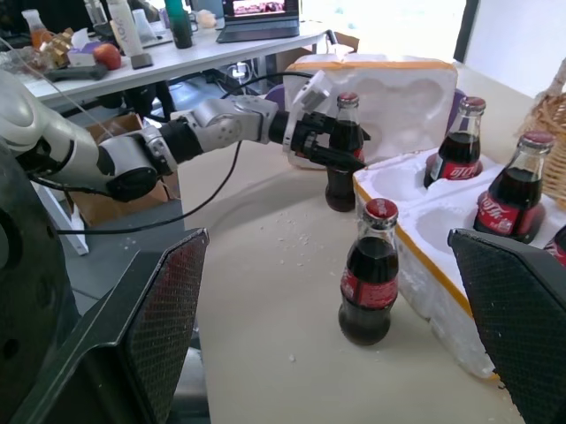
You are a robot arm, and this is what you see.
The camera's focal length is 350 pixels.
<question>Would you say the spot at (514, 340) or the spot at (182, 179) is farther from the camera?</question>
<answer>The spot at (182, 179).</answer>
<question>How far off is the spot at (363, 305) from whoever took this picture?</question>
<answer>Approximately 32.6 cm.</answer>
<question>I need to know which is nearer the camera, the spot at (452, 155) or the spot at (213, 226).</question>
<answer>The spot at (452, 155).</answer>
<question>Find the distance between the spot at (411, 283) and the camera.</question>
<answer>Approximately 38.3 cm.</answer>
<question>Please report the distance between the lens and the spot at (382, 359).</question>
<answer>Approximately 36.1 cm.</answer>
